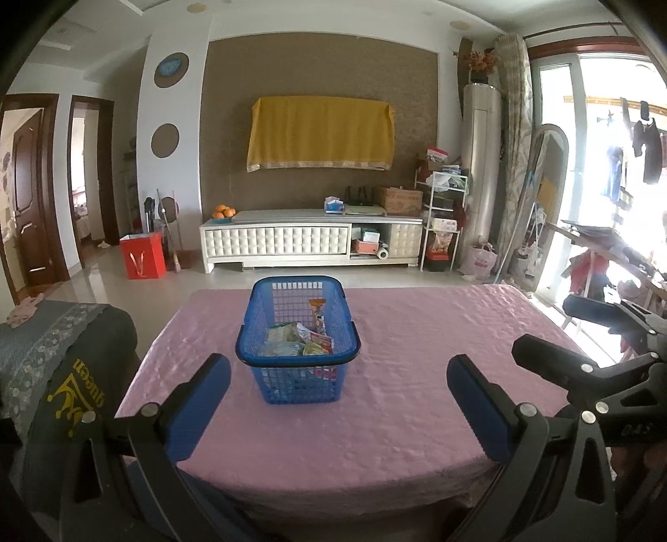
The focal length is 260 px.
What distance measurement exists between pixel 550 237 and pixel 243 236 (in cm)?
236.5

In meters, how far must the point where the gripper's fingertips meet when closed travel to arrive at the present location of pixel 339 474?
0.270

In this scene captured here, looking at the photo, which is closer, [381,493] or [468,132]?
[381,493]

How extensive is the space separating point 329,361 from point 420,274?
175.8cm

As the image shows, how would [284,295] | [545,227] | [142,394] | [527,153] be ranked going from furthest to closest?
[545,227], [527,153], [284,295], [142,394]

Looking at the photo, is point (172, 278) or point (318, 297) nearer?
point (318, 297)

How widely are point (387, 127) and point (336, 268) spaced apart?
1.223 meters

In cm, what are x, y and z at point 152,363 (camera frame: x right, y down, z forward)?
(-39.1, 17.8, 41.6)

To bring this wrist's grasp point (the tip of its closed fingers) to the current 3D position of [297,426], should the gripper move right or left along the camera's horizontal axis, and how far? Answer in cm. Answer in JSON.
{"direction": "left", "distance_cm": 6.1}

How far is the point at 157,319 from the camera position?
1264mm

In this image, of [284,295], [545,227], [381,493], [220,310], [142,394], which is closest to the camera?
[381,493]

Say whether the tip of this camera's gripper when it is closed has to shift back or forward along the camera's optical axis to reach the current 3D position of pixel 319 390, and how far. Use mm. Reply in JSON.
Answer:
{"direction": "forward", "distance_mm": 240}

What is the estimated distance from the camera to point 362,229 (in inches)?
74.88

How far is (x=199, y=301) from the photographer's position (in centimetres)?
65.2

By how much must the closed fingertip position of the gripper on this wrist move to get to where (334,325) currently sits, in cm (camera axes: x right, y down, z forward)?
(-0.6, 5.9, 38.3)

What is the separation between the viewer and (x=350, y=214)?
5.937 feet

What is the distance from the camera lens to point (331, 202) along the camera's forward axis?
5.950 ft

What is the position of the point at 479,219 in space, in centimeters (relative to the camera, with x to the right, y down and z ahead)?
(118.3, -50.0, 184.9)

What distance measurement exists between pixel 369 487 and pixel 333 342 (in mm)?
296

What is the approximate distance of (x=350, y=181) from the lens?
198.5 cm

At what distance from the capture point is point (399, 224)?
1869mm

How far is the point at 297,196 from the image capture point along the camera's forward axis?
1.993 meters

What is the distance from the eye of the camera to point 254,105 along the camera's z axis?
5.101 ft

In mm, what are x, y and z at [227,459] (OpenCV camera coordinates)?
(-156, 257, 272)

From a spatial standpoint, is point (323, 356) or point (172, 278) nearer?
point (323, 356)

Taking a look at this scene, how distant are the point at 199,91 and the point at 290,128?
913 millimetres

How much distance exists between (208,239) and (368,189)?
52.33 inches
